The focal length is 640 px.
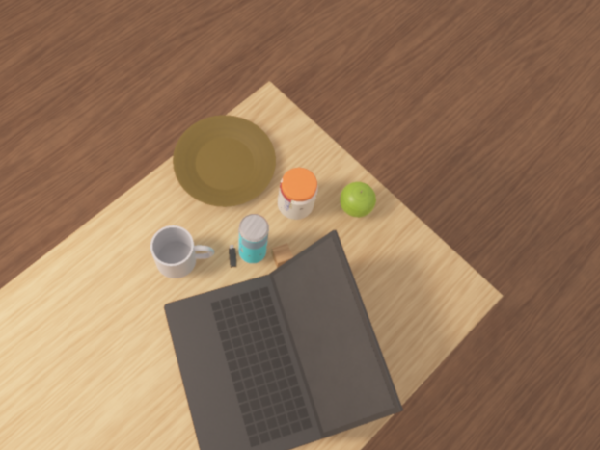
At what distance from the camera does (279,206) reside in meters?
1.260

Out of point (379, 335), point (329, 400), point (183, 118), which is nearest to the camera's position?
point (329, 400)

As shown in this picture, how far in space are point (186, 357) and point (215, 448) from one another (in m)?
0.164

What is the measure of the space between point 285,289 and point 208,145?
0.350m

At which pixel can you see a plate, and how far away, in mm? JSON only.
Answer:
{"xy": [224, 161], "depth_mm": 1299}

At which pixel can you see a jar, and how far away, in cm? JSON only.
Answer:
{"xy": [297, 193], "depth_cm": 118.2}

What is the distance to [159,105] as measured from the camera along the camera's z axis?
238.2 cm

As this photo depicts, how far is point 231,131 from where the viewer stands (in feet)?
4.332

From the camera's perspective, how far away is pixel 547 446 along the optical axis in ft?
6.766

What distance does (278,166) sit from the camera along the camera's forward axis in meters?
1.311

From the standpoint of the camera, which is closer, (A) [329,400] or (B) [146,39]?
(A) [329,400]

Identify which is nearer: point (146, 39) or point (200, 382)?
point (200, 382)

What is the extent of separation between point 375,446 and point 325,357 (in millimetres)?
1036

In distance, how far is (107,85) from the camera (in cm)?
239.3

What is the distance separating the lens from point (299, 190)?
1.184 meters

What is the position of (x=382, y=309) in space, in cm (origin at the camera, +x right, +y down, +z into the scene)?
(15.6, 16.1, 122.1)

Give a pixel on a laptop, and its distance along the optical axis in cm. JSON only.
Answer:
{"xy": [280, 359], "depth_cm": 115.8}

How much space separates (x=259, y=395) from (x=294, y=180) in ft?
1.292

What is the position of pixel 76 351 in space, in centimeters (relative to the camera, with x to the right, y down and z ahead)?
(-40.3, 22.8, 114.1)

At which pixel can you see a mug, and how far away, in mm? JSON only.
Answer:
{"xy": [176, 251], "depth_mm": 1221}

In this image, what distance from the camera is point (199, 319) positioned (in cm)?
117.0
